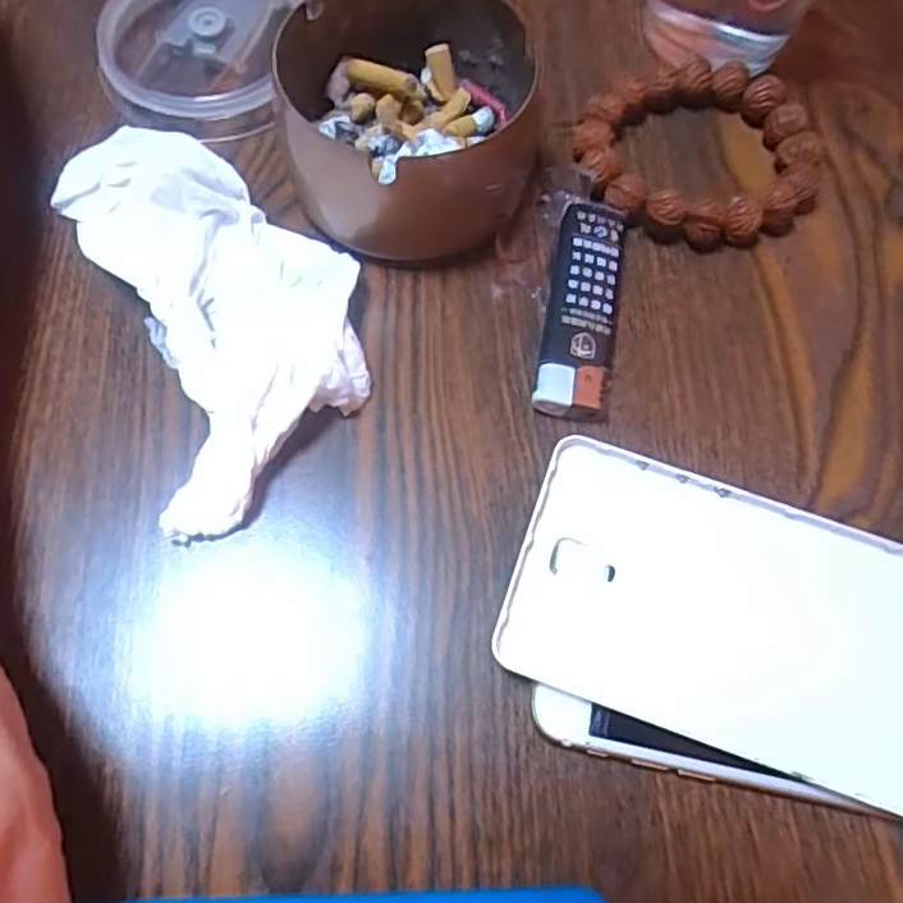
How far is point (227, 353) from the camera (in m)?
0.23
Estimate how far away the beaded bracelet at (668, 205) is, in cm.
28.0
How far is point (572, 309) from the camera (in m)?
0.25
